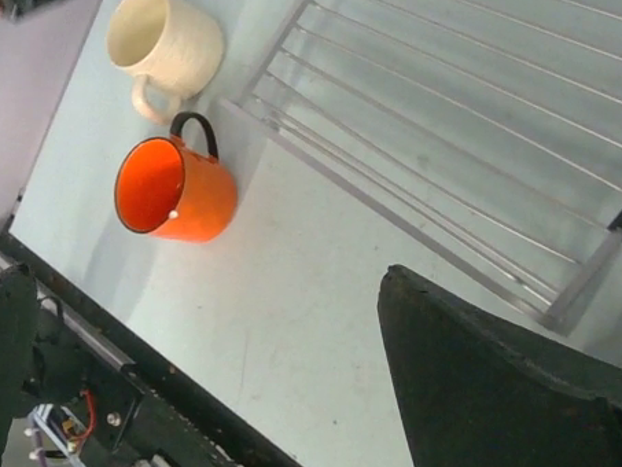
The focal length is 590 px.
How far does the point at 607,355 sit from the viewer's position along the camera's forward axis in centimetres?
41.4

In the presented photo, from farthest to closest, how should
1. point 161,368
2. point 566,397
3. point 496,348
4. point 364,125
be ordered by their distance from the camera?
point 161,368 > point 364,125 > point 496,348 > point 566,397

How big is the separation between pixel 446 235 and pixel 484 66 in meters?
0.14

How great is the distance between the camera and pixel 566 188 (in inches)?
17.38

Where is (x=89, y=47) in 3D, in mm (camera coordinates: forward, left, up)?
(735, 290, 245)

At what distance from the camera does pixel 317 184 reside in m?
0.54

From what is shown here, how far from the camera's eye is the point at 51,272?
0.70m

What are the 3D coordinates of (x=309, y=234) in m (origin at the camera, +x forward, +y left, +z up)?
(0.532, 0.003, 0.000)

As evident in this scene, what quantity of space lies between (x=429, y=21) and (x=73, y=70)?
0.55 meters

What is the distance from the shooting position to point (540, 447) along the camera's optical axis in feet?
0.28

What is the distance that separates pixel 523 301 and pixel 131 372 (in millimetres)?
382

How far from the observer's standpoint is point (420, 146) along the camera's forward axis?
19.57 inches

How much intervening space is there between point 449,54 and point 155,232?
289 mm

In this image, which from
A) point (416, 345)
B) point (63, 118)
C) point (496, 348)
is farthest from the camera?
point (63, 118)

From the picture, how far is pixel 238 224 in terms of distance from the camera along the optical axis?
0.57 m

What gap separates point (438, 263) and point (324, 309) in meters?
0.10

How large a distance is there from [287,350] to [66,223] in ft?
1.15

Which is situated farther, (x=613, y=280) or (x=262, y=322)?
(x=262, y=322)

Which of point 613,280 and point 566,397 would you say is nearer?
point 566,397

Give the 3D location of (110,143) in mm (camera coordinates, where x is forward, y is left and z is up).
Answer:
(683, 241, 108)

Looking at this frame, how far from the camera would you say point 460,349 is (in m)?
0.11

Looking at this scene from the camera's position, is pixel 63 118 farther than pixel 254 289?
Yes

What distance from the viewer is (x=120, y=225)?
65.3 cm
